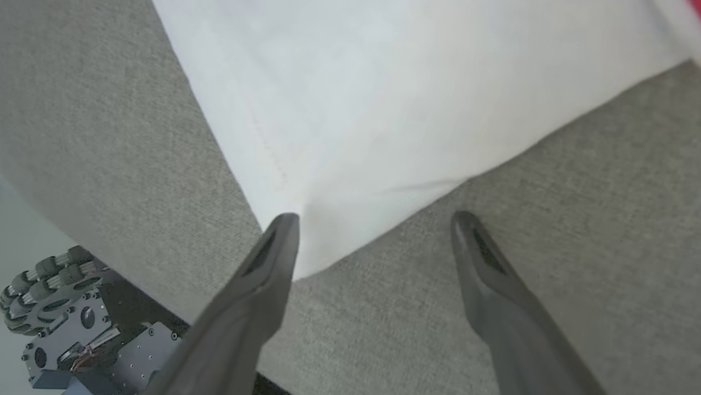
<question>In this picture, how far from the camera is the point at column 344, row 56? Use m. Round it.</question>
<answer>0.10 m</answer>
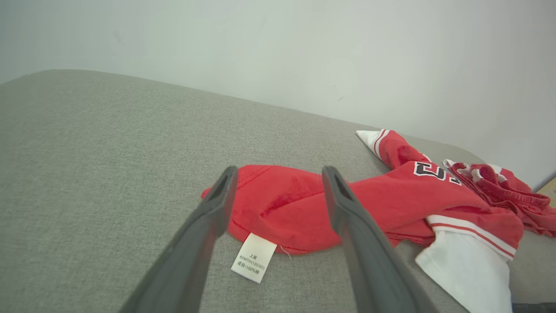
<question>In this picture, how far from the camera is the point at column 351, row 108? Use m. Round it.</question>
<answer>0.63 m</answer>
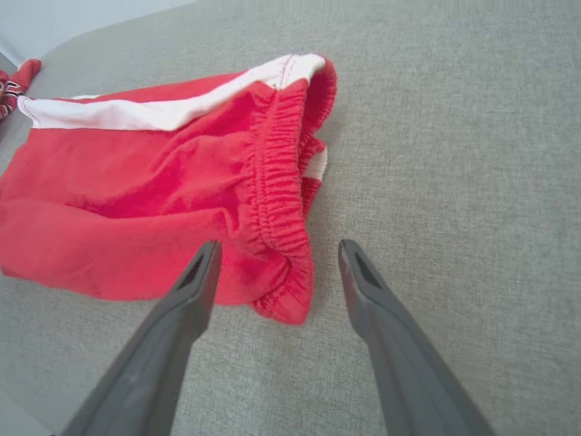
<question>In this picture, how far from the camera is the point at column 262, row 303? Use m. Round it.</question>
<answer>0.13 m</answer>
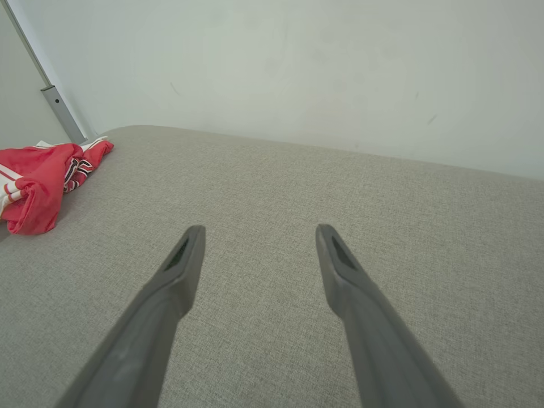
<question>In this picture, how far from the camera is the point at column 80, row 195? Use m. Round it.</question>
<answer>0.35 m</answer>
